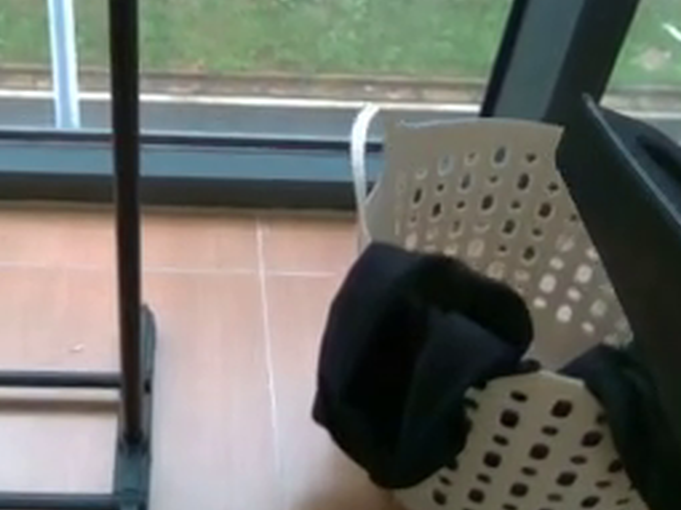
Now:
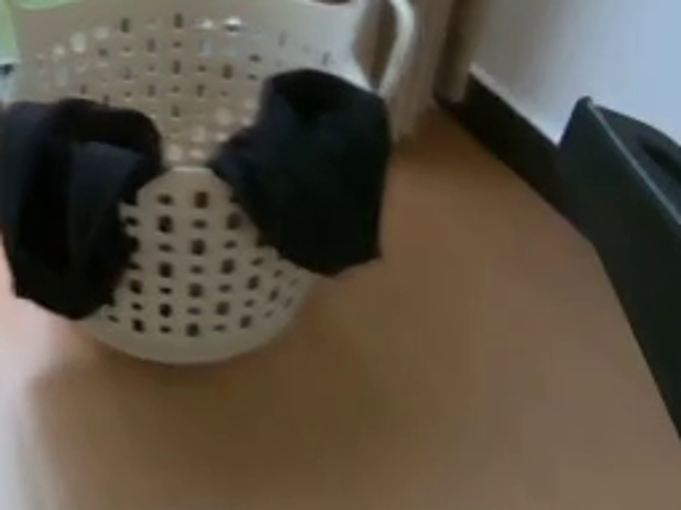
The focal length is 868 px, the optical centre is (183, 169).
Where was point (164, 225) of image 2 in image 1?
[507, 419]
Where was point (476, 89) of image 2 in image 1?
out of view
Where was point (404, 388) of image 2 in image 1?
out of view
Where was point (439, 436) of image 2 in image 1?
out of view
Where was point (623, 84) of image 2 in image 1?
out of view
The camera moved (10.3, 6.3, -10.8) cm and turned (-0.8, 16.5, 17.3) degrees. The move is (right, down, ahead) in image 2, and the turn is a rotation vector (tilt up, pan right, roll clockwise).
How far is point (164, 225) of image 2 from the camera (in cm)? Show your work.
Same point in image 1: (507, 419)
Lens distortion: small
With the camera's turn undone = (507, 419) rotated by (0.8, -16.5, -17.3) degrees = (298, 325)
Parallax in x = 298 - 164 = 134 px
Pixels from centre = 298 - 183 = 115 px
Depth = (focal length * move right - pixels from centre * move ahead) / parallax = (868 * 10.3 - 115 * (-10.8)) / 134 = (8940.4 - (-1242)) / 134 = 10182.4 / 134 = 76.0 cm
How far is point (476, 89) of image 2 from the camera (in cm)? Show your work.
Same point in image 1: out of view, so can't triangulate
Depth by eye ≈ 133.1 cm
